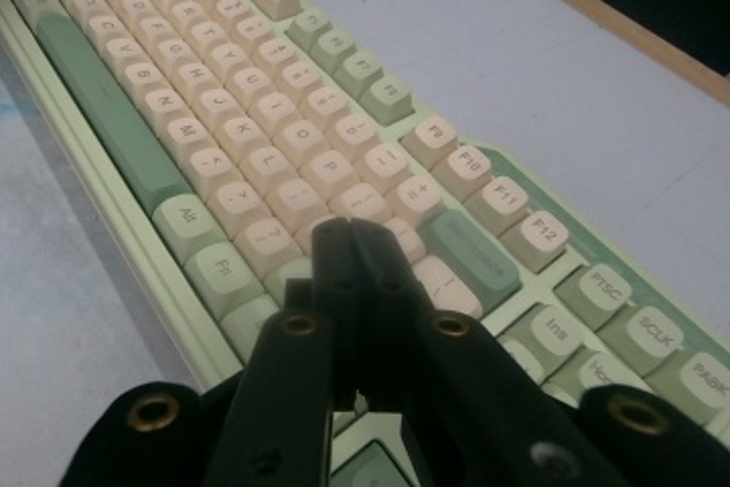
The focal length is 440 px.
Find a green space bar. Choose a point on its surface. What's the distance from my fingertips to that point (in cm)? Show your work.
Where the fingertips would meet: pixel (348, 269), depth ≈ 11.2 cm
Green space bar: pixel (144, 165), depth ≈ 15.8 cm
Forward = object depth − fingertip depth = 15.8 − 11.2 = 4.6 cm
Right of the fingertips ≈ -6.9 cm
Down from the fingertips ≈ -3.4 cm
Straight-line distance = √(forward² + right² + down²) = √(4.6² + (-6.9)² + (-3.4)²) = 9.0 cm
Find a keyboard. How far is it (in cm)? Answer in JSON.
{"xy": [244, 132], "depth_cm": 17.2}
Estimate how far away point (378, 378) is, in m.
0.078
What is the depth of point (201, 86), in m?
0.184
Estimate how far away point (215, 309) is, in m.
0.137
